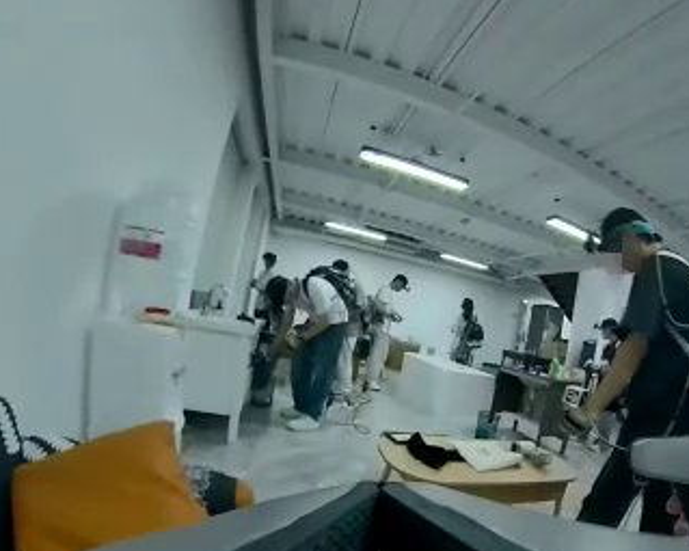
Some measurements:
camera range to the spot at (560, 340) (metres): 4.2
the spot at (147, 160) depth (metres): 1.3
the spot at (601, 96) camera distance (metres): 1.8
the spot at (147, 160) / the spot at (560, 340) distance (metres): 5.2
